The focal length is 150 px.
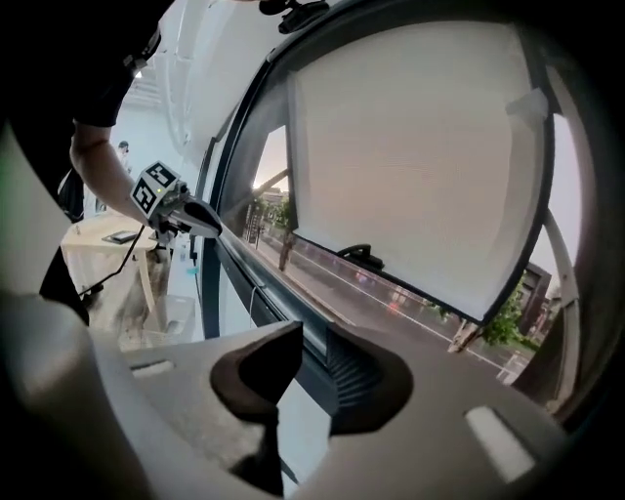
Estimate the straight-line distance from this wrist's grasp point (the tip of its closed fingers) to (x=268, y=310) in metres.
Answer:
0.112

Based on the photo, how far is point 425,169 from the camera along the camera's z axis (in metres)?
0.283

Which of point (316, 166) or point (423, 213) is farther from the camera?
point (316, 166)

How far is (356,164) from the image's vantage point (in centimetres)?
41.3

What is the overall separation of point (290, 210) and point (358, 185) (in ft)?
1.192

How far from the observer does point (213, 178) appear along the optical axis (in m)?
0.471

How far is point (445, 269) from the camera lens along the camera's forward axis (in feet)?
0.994

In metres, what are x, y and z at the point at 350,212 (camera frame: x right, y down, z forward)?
(0.126, -0.123, 0.489)

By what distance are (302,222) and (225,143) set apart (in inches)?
18.20

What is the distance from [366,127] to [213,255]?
2.367 feet

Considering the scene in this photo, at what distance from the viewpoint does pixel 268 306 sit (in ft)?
0.654

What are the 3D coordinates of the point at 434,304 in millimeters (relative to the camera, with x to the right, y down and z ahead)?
(314, 146, 306)

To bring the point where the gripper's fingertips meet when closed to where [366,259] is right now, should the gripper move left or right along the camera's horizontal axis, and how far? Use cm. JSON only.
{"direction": "right", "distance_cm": 18.2}

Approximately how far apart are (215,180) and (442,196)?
71.4 cm

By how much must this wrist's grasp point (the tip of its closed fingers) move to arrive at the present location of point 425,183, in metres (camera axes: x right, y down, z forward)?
(0.282, -0.213, 0.187)

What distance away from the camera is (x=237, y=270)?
0.290 metres

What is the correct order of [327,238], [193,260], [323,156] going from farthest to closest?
[193,260], [327,238], [323,156]

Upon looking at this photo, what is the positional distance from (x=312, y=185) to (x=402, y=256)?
433 millimetres

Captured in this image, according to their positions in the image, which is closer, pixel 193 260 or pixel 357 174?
pixel 357 174

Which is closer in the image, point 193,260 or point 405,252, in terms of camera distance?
point 405,252

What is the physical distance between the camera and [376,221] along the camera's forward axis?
1.404 ft

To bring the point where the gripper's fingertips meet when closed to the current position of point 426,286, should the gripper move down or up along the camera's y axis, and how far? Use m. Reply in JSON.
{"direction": "down", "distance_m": 0.055}

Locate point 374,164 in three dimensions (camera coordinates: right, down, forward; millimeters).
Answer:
(177, -242, 375)

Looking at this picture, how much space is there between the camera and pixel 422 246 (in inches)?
13.46

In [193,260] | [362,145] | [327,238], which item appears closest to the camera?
[362,145]

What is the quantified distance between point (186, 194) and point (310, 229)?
48.7cm

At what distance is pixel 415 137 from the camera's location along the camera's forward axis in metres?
0.268
